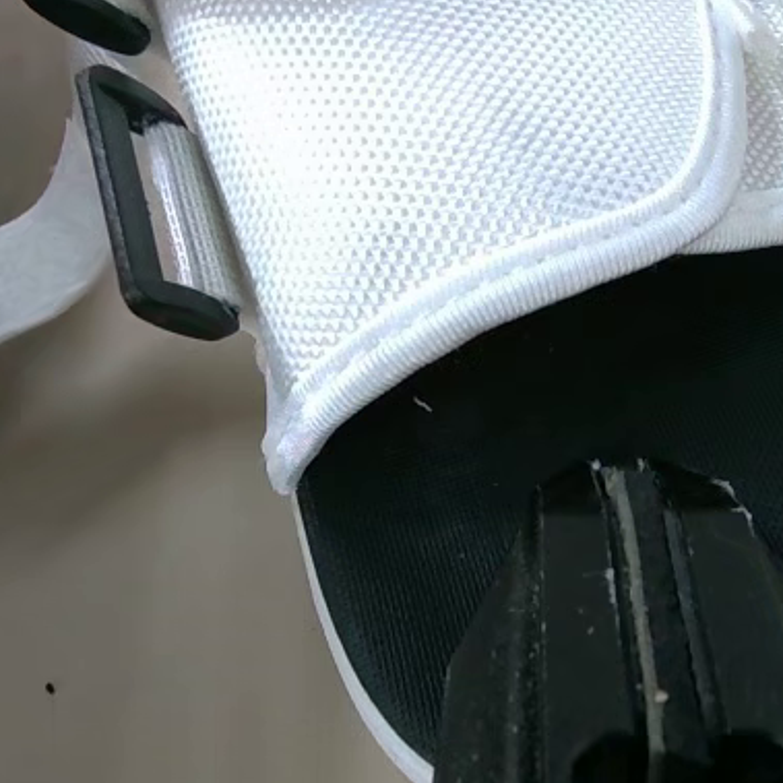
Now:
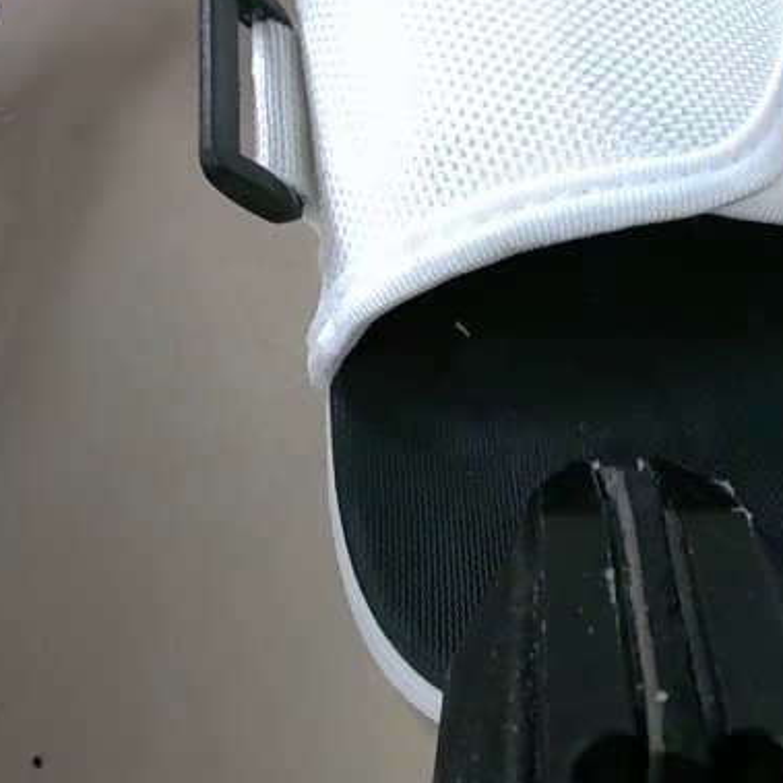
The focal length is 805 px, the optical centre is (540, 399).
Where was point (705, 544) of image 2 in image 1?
on the gripper
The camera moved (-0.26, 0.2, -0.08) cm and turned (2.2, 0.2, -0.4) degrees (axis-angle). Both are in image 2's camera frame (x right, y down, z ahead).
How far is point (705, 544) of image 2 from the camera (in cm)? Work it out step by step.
Match in image 1: it moves with the camera, so can't triangulate
Estimated depth ≈ 6.9 cm
